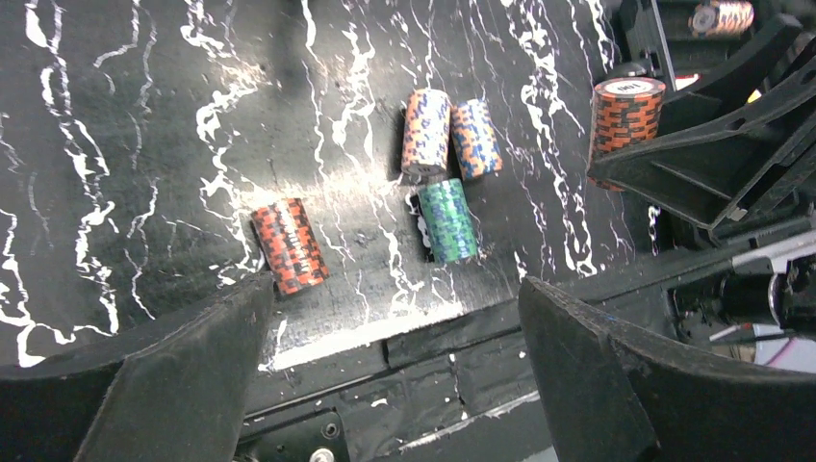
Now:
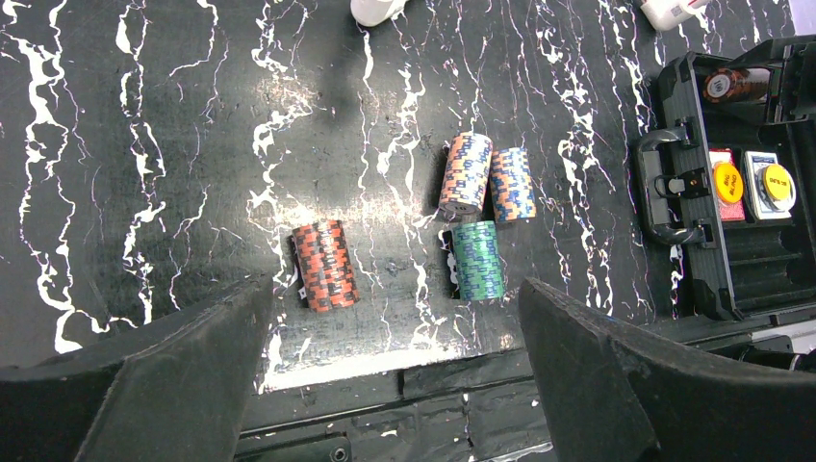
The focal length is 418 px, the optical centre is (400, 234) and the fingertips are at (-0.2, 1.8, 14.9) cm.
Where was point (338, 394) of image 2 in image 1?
[323, 371]
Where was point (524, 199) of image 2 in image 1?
[489, 152]
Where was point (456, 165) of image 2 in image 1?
[414, 125]
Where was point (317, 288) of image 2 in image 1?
[282, 269]
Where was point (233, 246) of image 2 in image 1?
[192, 238]
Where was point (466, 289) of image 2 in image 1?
[439, 251]
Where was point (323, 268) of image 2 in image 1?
[286, 249]
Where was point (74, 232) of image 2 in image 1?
[20, 245]
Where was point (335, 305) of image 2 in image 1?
[304, 284]
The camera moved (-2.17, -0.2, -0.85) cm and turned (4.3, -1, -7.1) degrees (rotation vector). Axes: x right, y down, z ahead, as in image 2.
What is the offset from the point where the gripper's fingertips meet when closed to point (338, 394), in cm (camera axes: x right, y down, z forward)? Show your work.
Match in image 1: (323, 371)
Lens distortion: small
Corrected for the turn = (323, 371) rotated by (-4.3, 1, 7.1) degrees = (310, 396)
Parallax in x = 310 − 338 = -28 px
Pixels from centre = 310 − 400 = -90 px
Depth = (focal length × move right − pixels from centre × move ahead) ÷ parallax = (418 × (-2.17) − (-90) × (-0.85)) ÷ (-28) = (-907.06 − 76.5) ÷ (-28) = -983.56 ÷ (-28) = 35.1 cm
Right of the camera = (x − centre x) × depth ÷ focal length = (338 − 400) × 35.1 ÷ 418 = -5.2 cm
Down from the camera = (y − centre y) × depth ÷ focal length = (394 − 234) × 35.1 ÷ 418 = 13.4 cm
From the fingertips = (right, down, depth) − fingertips = (-5.2, 13.4, 35.1) − (-0.2, 1.8, 14.9) = (-5.0, 11.6, 20.2) cm
Between the fingers? no
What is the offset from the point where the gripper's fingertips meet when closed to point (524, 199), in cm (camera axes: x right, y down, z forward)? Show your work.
Match in image 1: (489, 152)
Lens distortion: small
Corrected for the turn = (489, 152) rotated by (-4.3, 1, 7.1) degrees = (503, 196)
Parallax in x = 503 − 524 = -21 px
Pixels from centre = 503 − 400 = 103 px
Depth = (focal length × move right − pixels from centre × move ahead) ÷ parallax = (418 × (-2.17) − 103 × (-0.85)) ÷ (-21) = (-907.06 − (-87.55)) ÷ (-21) = -819.51 ÷ (-21) = 39.0 cm
Right of the camera = (x − centre x) × depth ÷ focal length = (524 − 400) × 39.0 ÷ 418 = 11.6 cm
Down from the camera = (y − centre y) × depth ÷ focal length = (199 − 234) × 39.0 ÷ 418 = -3.3 cm
From the fingertips = (right, down, depth) − fingertips = (11.6, -3.3, 39.0) − (-0.2, 1.8, 14.9) = (11.8, -5.1, 24.1) cm
Between the fingers? no
